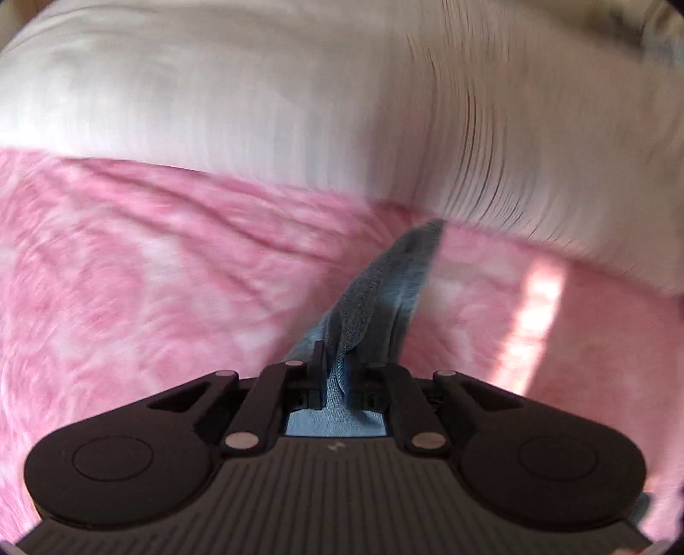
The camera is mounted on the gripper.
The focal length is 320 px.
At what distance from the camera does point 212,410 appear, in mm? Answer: 73 millimetres
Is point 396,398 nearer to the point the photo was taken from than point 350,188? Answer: Yes
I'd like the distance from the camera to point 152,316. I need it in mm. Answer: 240 millimetres
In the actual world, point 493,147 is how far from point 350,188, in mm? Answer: 127 millimetres
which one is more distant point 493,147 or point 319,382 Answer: Point 493,147
